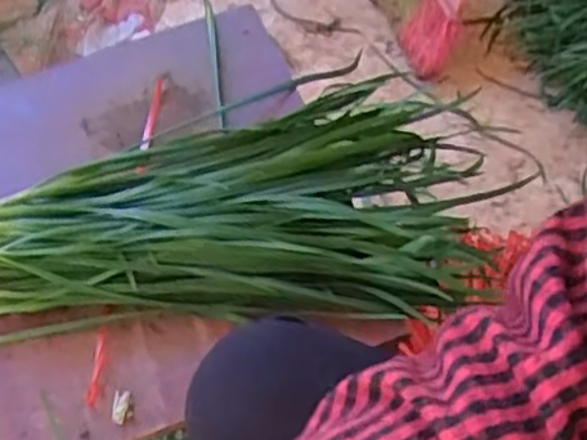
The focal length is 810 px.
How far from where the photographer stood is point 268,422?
0.45 meters

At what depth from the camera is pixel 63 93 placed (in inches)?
32.00

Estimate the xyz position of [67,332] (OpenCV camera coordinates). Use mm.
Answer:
(-178, 89, 645)

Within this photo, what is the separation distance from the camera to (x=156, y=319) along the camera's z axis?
63.5cm

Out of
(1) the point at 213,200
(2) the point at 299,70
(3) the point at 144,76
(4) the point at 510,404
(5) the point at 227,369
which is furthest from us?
(2) the point at 299,70

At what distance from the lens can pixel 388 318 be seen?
60.9 cm

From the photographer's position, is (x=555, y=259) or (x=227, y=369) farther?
(x=227, y=369)

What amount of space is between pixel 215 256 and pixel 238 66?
26.2cm

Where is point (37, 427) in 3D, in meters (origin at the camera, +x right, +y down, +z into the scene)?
(-0.185, 0.151, 0.593)

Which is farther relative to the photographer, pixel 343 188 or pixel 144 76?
pixel 144 76

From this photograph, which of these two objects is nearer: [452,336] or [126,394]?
[452,336]

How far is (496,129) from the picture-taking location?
111.2 cm

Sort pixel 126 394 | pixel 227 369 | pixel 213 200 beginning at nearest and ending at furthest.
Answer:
pixel 227 369, pixel 126 394, pixel 213 200

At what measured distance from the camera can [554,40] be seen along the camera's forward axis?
44.14 inches

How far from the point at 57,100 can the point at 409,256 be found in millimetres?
399

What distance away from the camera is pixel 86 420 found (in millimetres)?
593

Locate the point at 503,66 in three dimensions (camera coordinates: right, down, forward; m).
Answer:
(0.306, -0.224, 1.179)

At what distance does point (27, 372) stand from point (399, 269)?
296mm

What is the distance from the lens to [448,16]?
3.893 feet

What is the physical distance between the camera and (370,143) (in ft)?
2.35

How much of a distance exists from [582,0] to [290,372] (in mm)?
871

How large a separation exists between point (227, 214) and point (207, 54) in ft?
0.79

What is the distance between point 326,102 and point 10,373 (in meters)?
0.35
